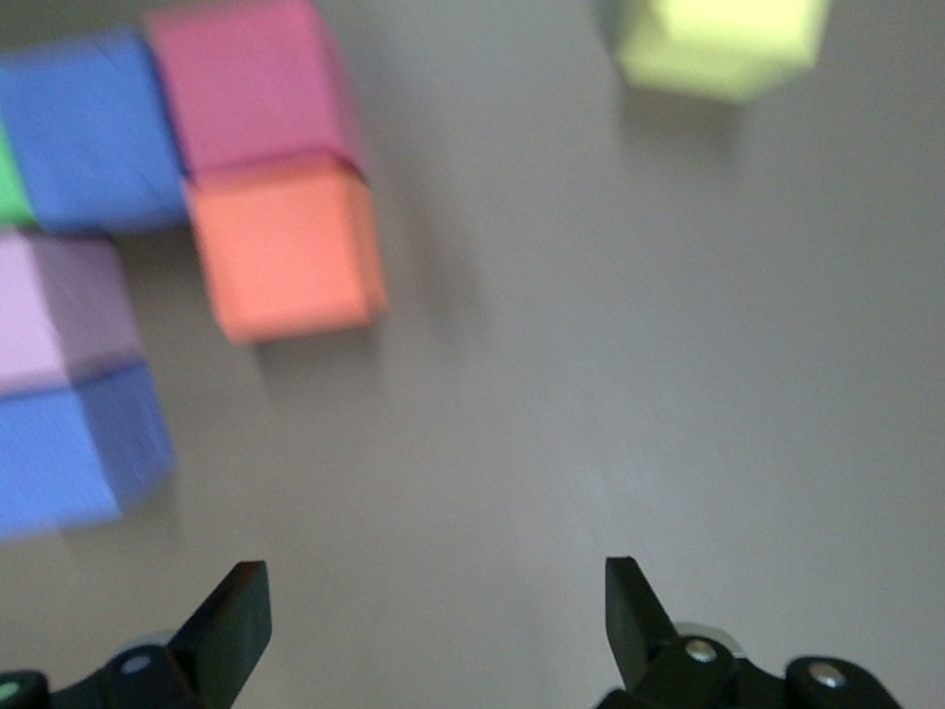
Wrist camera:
Which direction would be a mistaken instruction for sliding from the purple block at (67, 321) over to the orange block at (287, 240) in this image, left or right? Answer in JSON. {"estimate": "left"}
If the purple block at (67, 321) and the orange block at (287, 240) were swept rightward together in the camera's view, which of the purple block at (67, 321) or the orange block at (287, 240) would be at the back, liable to be bumped from behind? Answer in JSON. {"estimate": "the purple block"}
